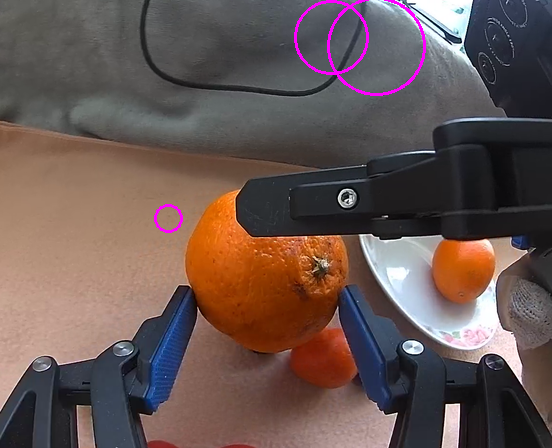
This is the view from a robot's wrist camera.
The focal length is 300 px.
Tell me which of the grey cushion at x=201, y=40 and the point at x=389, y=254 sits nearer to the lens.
the grey cushion at x=201, y=40
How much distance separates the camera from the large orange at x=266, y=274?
10.0 cm
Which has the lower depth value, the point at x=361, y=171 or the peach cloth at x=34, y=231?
the point at x=361, y=171
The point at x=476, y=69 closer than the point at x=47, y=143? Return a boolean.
true
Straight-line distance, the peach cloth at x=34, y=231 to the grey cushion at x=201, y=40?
18.1 cm
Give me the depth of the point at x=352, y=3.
17.8 cm
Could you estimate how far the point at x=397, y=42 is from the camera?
20.2 cm
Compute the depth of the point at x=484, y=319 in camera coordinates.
21.3 cm
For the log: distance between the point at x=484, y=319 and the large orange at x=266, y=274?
23.9 cm
